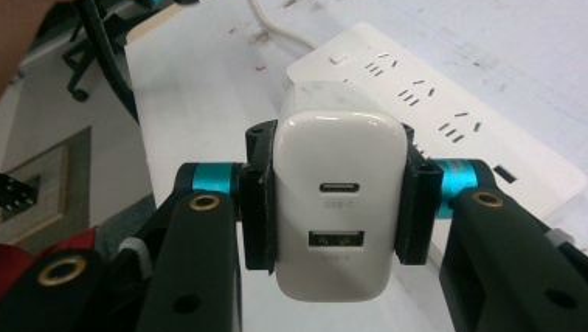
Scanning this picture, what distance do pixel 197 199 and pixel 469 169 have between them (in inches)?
2.88

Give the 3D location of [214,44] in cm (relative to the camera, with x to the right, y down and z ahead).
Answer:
(-9.5, -14.6, 40.5)

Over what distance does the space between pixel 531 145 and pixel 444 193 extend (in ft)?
0.453

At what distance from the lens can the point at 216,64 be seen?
15.03 inches

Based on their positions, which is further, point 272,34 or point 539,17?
point 272,34

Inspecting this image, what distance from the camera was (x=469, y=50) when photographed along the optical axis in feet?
0.908

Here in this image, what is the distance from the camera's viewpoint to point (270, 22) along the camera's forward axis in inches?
15.11

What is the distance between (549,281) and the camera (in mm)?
55

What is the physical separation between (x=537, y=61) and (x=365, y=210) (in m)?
0.247

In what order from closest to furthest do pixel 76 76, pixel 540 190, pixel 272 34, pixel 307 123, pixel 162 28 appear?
pixel 307 123 → pixel 540 190 → pixel 272 34 → pixel 162 28 → pixel 76 76

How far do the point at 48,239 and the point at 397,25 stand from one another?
1.301 metres

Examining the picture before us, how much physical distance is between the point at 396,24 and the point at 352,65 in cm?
9.4

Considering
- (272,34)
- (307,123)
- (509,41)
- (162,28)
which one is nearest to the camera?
(307,123)

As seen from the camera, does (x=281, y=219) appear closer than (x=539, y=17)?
Yes

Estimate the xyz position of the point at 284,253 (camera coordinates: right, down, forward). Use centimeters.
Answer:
(-0.3, 2.5, 9.7)

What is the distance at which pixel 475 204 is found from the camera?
0.076m

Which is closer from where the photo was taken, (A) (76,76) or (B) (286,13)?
(B) (286,13)

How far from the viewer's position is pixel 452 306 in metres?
0.078

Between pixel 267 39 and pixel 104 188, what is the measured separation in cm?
105.4

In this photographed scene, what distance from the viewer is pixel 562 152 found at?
0.691 ft

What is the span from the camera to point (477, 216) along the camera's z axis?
0.072 metres

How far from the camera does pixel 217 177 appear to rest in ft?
0.310

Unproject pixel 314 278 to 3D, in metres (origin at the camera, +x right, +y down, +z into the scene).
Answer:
(0.006, 0.033, 0.099)
